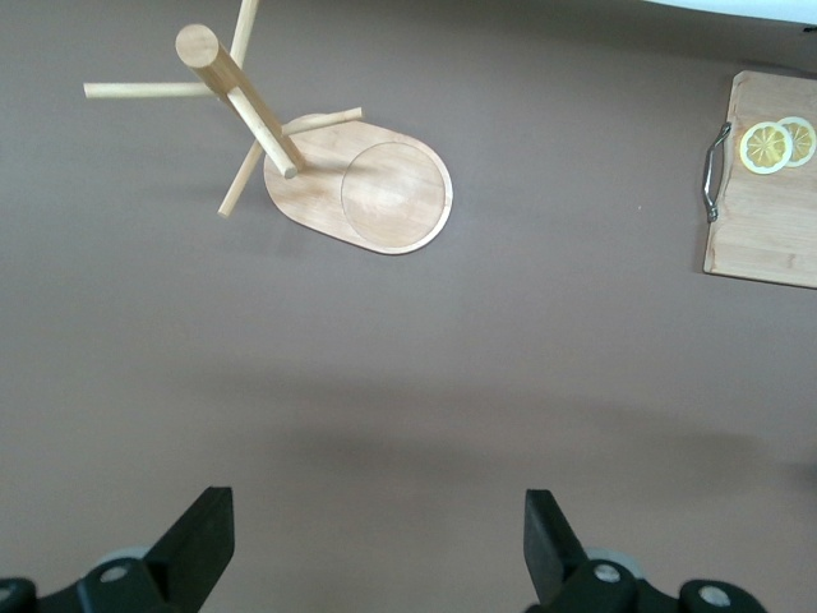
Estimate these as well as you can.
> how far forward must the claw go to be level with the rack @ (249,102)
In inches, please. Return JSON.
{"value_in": 6.7}
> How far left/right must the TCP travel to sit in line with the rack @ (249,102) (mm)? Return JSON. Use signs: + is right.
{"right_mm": -96}
